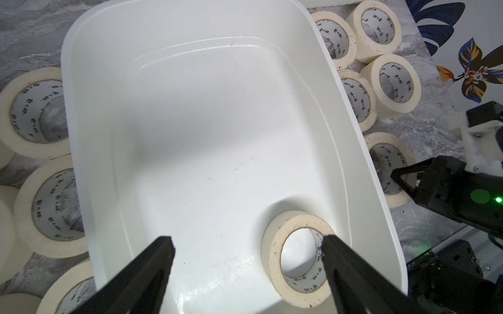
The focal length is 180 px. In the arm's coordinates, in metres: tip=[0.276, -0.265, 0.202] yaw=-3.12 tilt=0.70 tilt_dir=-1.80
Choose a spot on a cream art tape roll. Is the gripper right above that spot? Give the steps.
Cream art tape roll: pixel (44, 204)
Going straight down, the gripper lands at: (223, 208)
Offset right in the picture ≈ -0.221 m
Offset up in the picture ≈ 0.011 m
Picture right, in the arm's axes = (cos(yaw), sin(yaw)) = (cos(-3.12), sin(-3.12)) = (-1.000, -0.022)
Picture up, in the arm's axes = (-sin(yaw), cos(yaw)) = (0.022, -1.000)
Move = offset right × picture right + offset up × picture up = -0.221 × (-1.000, -0.022) + 0.011 × (0.022, -1.000) = (0.221, -0.006) m
Goal = tip + move = (0.276, -0.265) + (0.221, -0.006) = (0.497, -0.271) m
Length of the move = √(0.221² + (-0.006)²) = 0.221 m
Lined up (within 0.02 m)? 0.221 ≥ 0.02, so no
